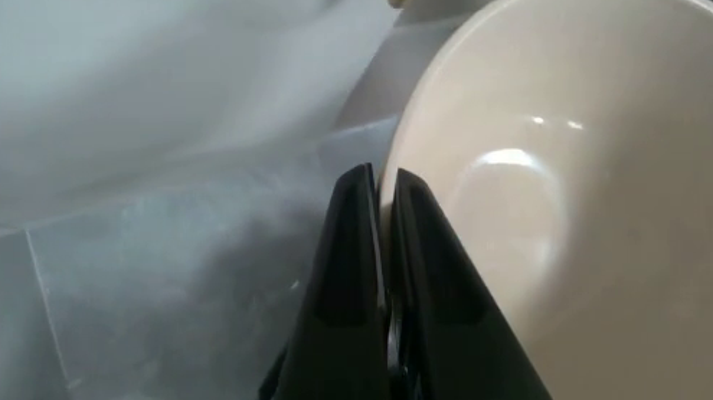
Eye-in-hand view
Query: What's the distance to the spot at pixel (65, 3) from the camera position?
A) 19.1 cm B) 70.4 cm C) 36.7 cm D) 10.0 cm
Result: A)
Query: Can you tell how far the spot at pixel (610, 166) is from the camera?
A) 7.9 cm B) 4.1 cm C) 15.2 cm D) 29.3 cm
Result: C)
Query: Need depth of the spot at pixel (363, 12) from the camera.
A) 7.2 cm B) 30.3 cm C) 14.8 cm
Result: B)
Query: Which one is more in the foreground, the spot at pixel (75, 265) or the spot at pixel (634, 123)?
A) the spot at pixel (634, 123) B) the spot at pixel (75, 265)
Result: A)
Query: How much distance lies between the spot at pixel (610, 166) and the spot at pixel (493, 228), point to point?
A) 4.2 cm B) 2.8 cm C) 9.6 cm D) 6.4 cm
Result: A)
Query: What depth would a depth sensor at the camera report for the spot at pixel (493, 228)?
A) 9.6 cm B) 15.3 cm C) 6.0 cm D) 3.7 cm
Result: B)
Query: Work out how far the spot at pixel (474, 202) is from the camera's viewpoint.
A) 46.0 cm B) 15.3 cm C) 26.5 cm
Result: B)
